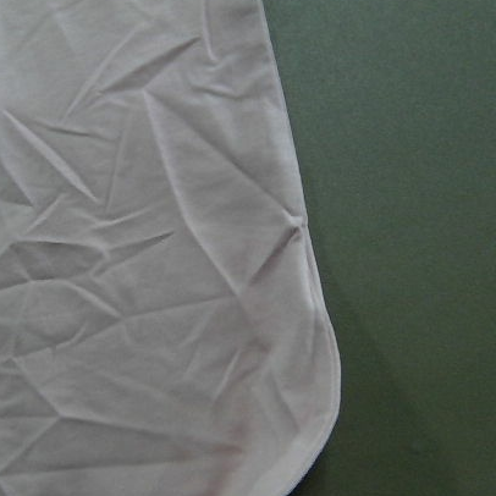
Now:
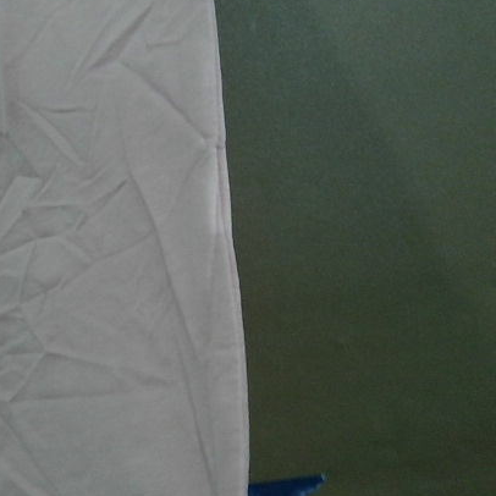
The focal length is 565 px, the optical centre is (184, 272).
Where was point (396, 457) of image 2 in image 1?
out of view
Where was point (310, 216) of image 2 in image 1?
[379, 289]
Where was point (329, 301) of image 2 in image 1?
[407, 395]
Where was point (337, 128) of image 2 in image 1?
[407, 182]
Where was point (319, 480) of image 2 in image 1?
out of view
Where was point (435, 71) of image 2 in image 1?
out of view
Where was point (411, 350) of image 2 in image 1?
out of view
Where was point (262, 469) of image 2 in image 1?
out of view
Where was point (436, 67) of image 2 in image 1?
out of view
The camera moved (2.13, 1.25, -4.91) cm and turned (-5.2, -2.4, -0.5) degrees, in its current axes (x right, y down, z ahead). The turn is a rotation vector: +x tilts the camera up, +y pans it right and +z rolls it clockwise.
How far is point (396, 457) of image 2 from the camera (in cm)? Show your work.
Match in image 1: out of view, so can't triangulate
Depth by eye: about 23.0 cm
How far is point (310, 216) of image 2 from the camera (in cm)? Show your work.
Match in image 1: (379, 289)
Lens distortion: small
Corrected for the turn = (379, 289) rotated by (5.2, 2.4, 0.5) degrees = (406, 239)
Shift in x = 406 - 310 = 96 px
Pixels from centre = 406 - 184 = 222 px
Depth = (focal length * move right - pixels from centre * move ahead) / shift = (565 * 2.13 - 222 * (-4.91)) / 96 = (1203.45 - (-1090.02)) / 96 = 2293.47 / 96 = 23.9 cm
